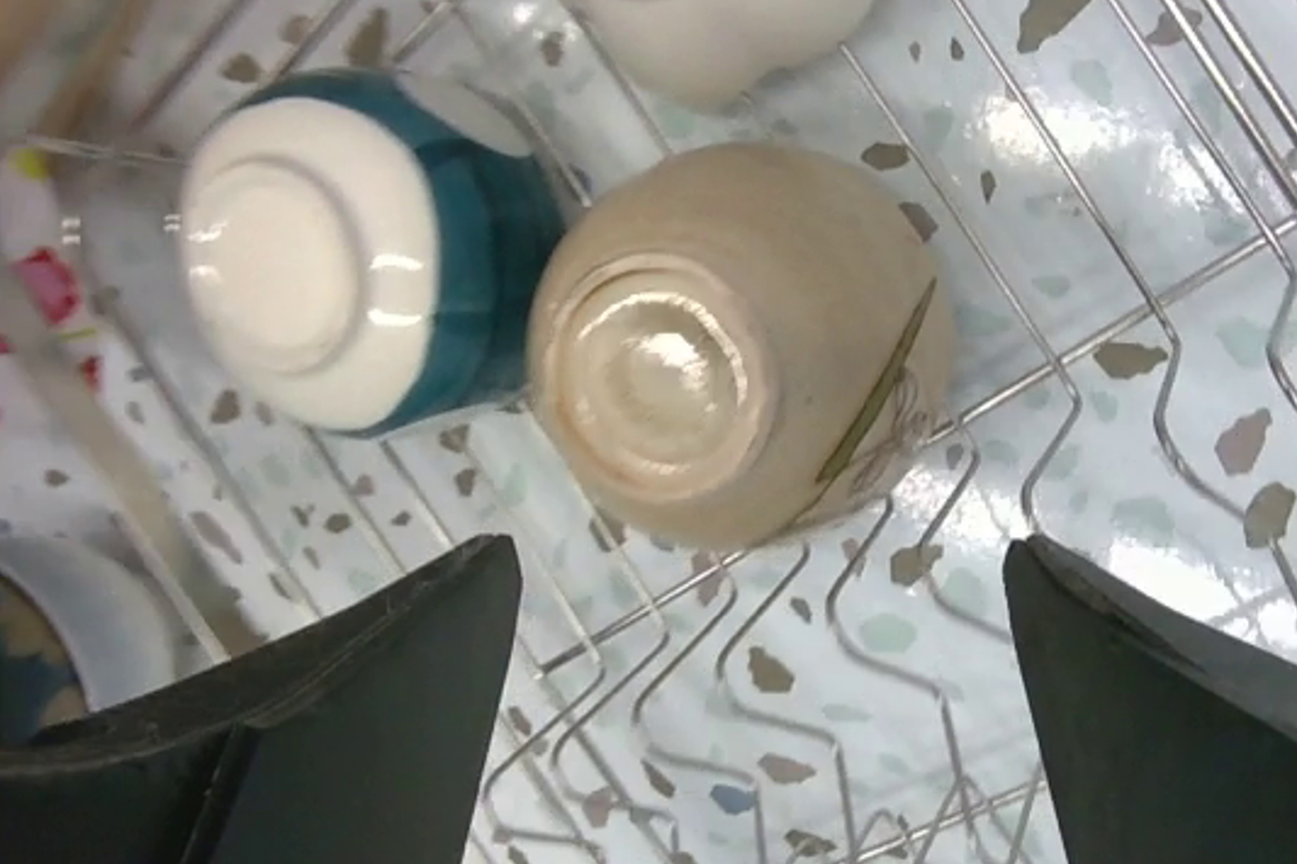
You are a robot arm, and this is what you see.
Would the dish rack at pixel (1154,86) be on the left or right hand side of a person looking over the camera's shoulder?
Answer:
Right
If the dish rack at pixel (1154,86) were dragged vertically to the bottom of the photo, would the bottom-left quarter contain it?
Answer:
No
